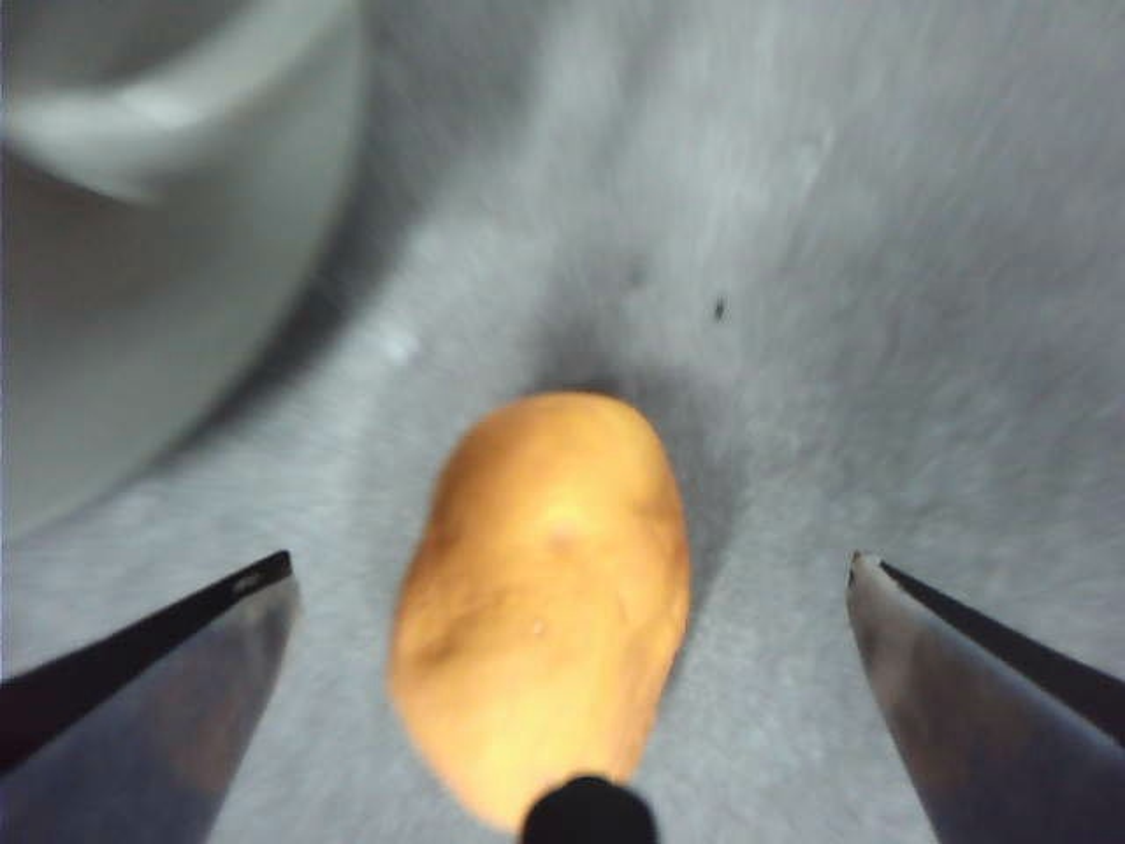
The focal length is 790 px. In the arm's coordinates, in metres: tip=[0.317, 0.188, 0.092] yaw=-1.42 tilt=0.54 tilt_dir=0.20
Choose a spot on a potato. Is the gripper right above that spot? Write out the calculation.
Potato: at (547, 589)
Where the gripper would land: (576, 571)
Gap right in the picture ≈ -0.006 m
Gap up in the picture ≈ -0.003 m
Picture right, in the arm's axes = (cos(yaw), sin(yaw)) = (cos(-1.42), sin(-1.42)) = (0.150, -0.989)
Picture up, in the arm's axes = (-sin(yaw), cos(yaw)) = (0.989, 0.150)
Move = gap right × picture right + gap up × picture up = -0.006 × (0.150, -0.989) + (-0.003) × (0.989, 0.150) = (-0.004, 0.005) m
Target = tip + move = (0.317, 0.188) + (-0.004, 0.005) = (0.313, 0.193) m
Length of the move = √((-0.004)² + 0.005²) = 0.006 m
Lined up (within 0.02 m)? 0.006 < 0.02, so yes
